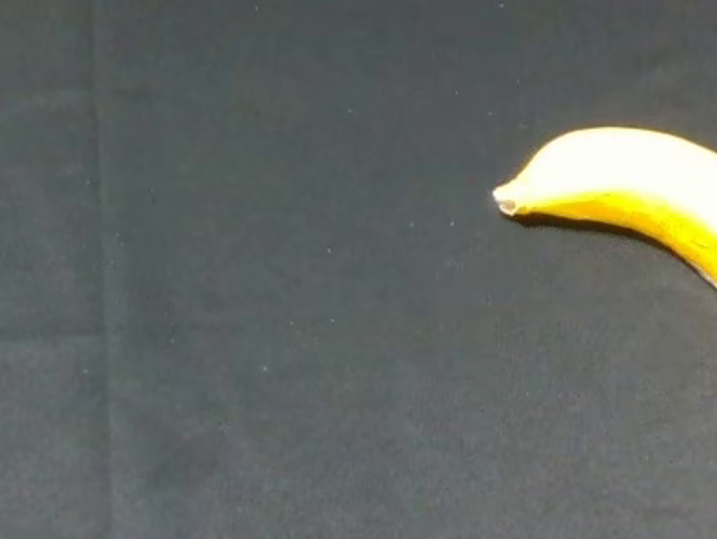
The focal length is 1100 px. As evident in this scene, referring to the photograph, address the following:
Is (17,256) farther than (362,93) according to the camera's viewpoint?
No

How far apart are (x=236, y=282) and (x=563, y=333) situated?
0.395ft

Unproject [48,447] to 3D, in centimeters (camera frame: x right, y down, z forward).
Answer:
(-10.4, 6.0, 36.5)

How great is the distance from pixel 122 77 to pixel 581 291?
0.667 ft

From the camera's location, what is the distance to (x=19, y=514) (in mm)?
351

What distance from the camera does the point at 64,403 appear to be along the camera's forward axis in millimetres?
374

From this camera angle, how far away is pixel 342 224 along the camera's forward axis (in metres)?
0.423

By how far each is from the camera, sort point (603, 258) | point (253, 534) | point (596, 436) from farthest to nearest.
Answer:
point (603, 258), point (596, 436), point (253, 534)

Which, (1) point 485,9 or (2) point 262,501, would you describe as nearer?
(2) point 262,501

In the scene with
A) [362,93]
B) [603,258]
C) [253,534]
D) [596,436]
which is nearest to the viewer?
[253,534]

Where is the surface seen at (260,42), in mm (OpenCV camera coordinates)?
(-42, -96, 470)

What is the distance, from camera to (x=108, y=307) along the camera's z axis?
0.396m

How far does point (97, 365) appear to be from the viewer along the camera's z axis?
38.2cm

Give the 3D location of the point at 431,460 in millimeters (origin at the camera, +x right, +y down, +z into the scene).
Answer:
(25, 65, 374)

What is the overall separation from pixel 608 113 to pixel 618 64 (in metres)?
0.028

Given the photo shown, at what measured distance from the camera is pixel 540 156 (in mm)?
425

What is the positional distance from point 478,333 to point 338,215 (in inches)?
2.81

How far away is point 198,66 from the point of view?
461 mm

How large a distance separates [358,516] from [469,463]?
0.043 meters

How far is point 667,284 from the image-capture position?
420 millimetres

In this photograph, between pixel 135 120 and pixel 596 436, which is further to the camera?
pixel 135 120

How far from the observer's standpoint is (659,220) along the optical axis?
1.360 ft

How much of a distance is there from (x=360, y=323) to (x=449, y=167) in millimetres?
81
